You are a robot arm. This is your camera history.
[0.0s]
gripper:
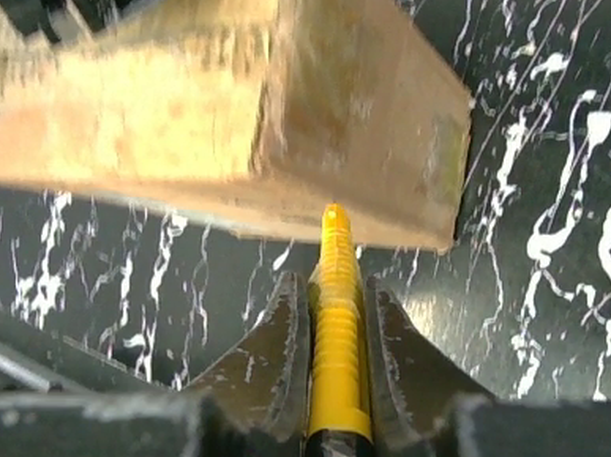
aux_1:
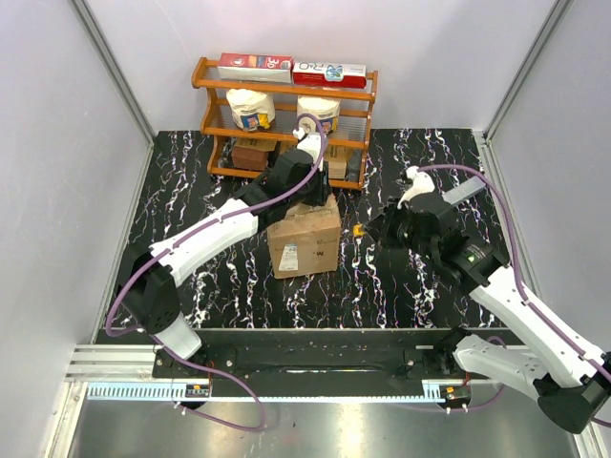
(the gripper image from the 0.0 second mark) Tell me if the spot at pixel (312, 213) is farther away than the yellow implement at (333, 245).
yes
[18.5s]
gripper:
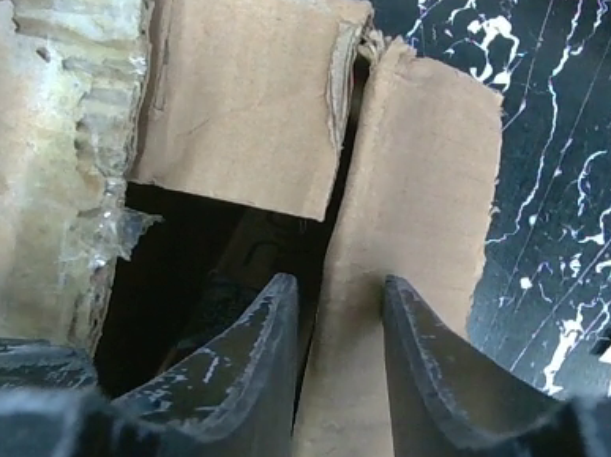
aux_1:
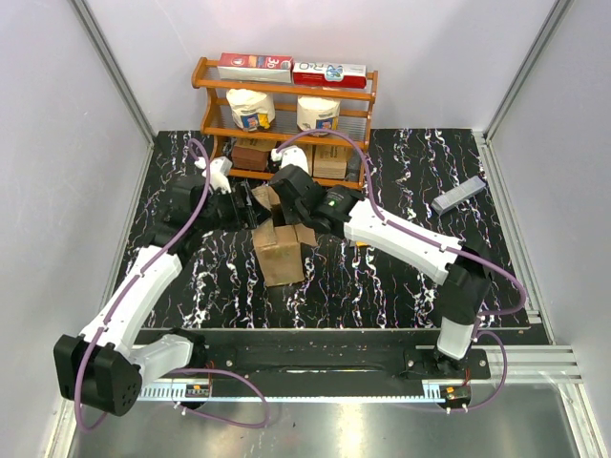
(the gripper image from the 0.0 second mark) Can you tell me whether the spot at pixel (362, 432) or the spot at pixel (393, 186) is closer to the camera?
the spot at pixel (362, 432)
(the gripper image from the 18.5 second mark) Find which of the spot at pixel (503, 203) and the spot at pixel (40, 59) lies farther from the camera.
the spot at pixel (503, 203)
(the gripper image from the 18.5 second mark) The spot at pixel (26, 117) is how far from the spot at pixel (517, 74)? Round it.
0.28 m
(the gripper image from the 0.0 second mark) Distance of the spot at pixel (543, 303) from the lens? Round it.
0.35 m
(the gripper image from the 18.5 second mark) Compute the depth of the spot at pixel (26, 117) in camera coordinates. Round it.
0.14 m
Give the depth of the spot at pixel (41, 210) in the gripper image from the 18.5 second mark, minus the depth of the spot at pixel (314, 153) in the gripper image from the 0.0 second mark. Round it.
-0.08 m
